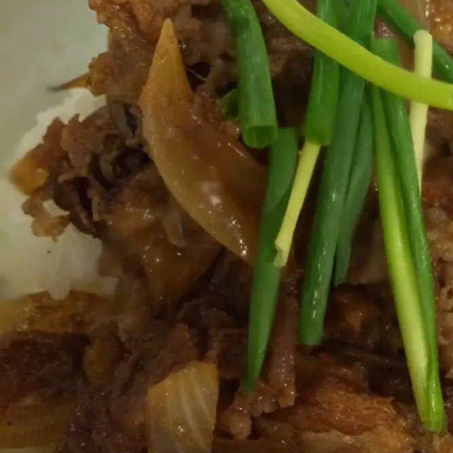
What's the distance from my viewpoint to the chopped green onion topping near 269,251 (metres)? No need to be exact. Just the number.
0.14
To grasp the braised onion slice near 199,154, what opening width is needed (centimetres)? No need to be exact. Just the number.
1
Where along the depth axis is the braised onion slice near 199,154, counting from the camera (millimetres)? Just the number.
144
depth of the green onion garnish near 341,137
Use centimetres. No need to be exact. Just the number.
14
